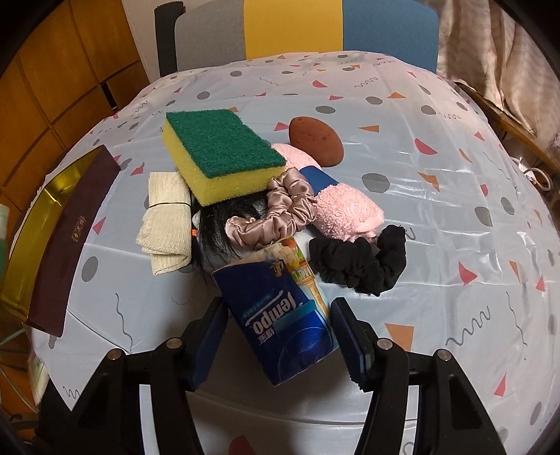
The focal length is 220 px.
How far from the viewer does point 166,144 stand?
0.16 m

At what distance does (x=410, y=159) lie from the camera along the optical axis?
0.21m

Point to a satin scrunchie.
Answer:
(276,210)

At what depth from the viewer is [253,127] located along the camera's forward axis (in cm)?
26.6

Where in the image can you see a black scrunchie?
(364, 266)

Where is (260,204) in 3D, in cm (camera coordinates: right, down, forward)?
(-1.3, -2.9, 15.4)

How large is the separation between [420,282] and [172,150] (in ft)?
0.76

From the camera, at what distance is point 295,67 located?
0.46 metres

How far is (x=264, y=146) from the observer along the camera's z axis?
157mm

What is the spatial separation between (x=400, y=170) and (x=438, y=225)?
7.7 cm

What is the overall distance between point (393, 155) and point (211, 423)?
31.8 centimetres

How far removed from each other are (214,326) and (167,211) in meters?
0.13

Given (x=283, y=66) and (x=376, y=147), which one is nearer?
(x=376, y=147)

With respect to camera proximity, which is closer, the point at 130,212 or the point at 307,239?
the point at 307,239

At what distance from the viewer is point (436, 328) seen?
124 mm

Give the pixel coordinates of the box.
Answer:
(39, 224)

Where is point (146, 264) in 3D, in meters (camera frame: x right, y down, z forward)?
(-0.122, 0.019, 0.172)

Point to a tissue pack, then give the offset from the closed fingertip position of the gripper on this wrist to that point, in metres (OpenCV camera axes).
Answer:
[280,314], offset (0.000, 0.000, -0.021)

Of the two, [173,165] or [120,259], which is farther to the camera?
[173,165]

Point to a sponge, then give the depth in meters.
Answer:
[220, 154], 0.133 meters

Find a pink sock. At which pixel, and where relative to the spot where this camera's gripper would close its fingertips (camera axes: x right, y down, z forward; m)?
(347, 210), offset (0.046, -0.059, 0.012)

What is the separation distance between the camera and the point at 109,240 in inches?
7.48

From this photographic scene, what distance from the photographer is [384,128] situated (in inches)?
9.74
